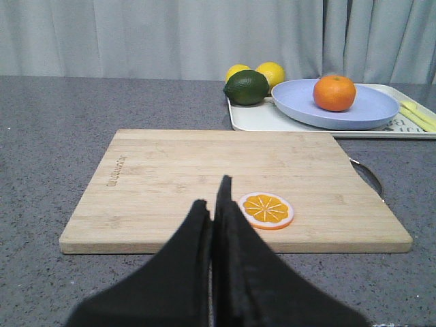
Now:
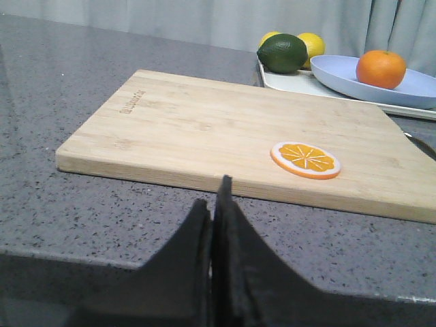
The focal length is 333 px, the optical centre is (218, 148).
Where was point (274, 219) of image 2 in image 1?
hidden
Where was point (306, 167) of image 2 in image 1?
[265, 219]
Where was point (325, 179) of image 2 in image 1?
[281, 228]
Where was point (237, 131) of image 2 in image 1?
[208, 187]
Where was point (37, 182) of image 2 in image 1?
[47, 269]
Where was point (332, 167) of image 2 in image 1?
[286, 215]
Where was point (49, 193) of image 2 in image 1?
[59, 279]
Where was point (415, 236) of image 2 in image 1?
[354, 268]
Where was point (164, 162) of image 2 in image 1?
[149, 235]
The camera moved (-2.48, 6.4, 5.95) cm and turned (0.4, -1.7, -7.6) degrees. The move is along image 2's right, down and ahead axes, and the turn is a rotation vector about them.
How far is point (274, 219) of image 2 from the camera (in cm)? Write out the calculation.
Match in image 1: hidden, so can't triangulate
Estimated depth ≈ 23.7 cm
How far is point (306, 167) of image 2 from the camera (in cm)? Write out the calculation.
Match in image 1: (265, 219)
Lens distortion: small
With the camera's turn undone = (265, 219) rotated by (-0.4, 1.7, 7.6) degrees = (265, 228)
Disparity in y = 228 - 167 = 61 px
Pixels from centre = 228 - 148 = 80 px
Depth = (focal length · move down - pixels from centre · move ahead) / disparity = (333 · 6.4 - 80 · 5.95) / 61 = (2131.2 - 476) / 61 = 1655.2 / 61 = 27.1 cm
